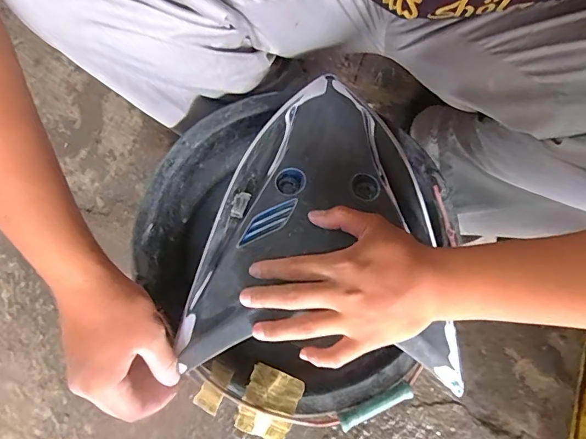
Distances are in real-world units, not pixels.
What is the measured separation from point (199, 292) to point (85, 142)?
480 mm

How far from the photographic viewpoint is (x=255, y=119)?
469 millimetres

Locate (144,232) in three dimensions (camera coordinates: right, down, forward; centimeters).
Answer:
(-14.9, 1.3, 42.3)

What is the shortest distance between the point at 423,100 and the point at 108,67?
0.499 meters

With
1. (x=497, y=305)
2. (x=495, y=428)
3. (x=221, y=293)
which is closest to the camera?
(x=497, y=305)

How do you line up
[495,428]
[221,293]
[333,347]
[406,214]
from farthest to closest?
[495,428] > [406,214] > [221,293] > [333,347]

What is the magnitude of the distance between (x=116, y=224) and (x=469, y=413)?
0.629 metres

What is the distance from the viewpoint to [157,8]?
308mm

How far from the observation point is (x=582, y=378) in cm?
63.5

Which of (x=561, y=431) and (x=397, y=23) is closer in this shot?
(x=397, y=23)

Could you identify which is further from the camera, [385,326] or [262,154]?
[262,154]

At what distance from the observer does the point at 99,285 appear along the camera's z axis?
1.051 feet

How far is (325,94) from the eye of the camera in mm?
443

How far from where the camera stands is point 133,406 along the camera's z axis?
335 millimetres

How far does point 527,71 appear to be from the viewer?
0.367 metres

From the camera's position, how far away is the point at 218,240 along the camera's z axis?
0.408 m

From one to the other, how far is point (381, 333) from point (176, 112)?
305 mm

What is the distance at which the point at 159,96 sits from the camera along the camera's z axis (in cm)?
42.7

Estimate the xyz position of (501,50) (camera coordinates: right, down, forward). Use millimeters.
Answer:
(193, -157, 389)

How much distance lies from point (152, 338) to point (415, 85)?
1.839ft

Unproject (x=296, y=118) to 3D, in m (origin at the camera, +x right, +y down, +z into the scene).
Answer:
(0.004, -0.105, 0.439)

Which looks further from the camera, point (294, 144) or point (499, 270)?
point (294, 144)

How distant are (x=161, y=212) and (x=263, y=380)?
0.198m
